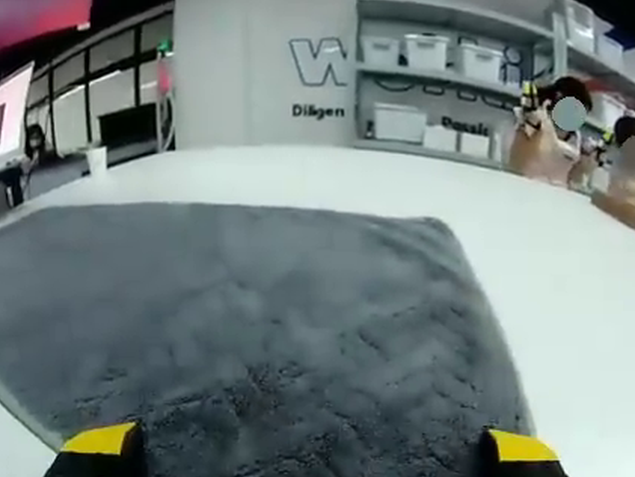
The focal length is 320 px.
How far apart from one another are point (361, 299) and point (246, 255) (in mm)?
107

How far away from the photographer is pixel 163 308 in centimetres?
18.3

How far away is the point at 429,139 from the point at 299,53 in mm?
1381

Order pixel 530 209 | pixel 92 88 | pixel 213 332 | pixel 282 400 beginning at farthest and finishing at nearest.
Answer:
pixel 92 88, pixel 530 209, pixel 213 332, pixel 282 400

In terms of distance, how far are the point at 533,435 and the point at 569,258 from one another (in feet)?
0.98

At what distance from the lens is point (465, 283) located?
0.22 meters

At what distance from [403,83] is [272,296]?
278.1cm

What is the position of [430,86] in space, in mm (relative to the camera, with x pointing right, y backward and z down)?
(976, -2436, -1345)

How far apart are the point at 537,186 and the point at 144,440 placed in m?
1.10

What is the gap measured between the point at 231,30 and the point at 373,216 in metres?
3.02

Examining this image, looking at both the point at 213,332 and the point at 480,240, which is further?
the point at 480,240

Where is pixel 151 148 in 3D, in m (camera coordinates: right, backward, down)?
(-1.588, -2.743, -0.935)

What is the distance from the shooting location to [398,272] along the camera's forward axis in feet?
0.77

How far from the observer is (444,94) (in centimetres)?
243.3

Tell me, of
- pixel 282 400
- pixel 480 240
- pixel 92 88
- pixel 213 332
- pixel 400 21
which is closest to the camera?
pixel 282 400

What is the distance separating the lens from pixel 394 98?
254.4 centimetres

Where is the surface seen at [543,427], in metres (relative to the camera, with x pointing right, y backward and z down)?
(0.109, -0.102, 0.082)

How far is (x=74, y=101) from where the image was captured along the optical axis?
11.620 ft

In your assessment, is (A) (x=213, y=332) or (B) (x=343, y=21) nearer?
(A) (x=213, y=332)

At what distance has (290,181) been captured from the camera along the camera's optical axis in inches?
21.09

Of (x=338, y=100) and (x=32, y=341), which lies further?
(x=338, y=100)

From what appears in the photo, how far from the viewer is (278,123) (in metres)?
2.81

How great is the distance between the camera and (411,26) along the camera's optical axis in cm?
222.6
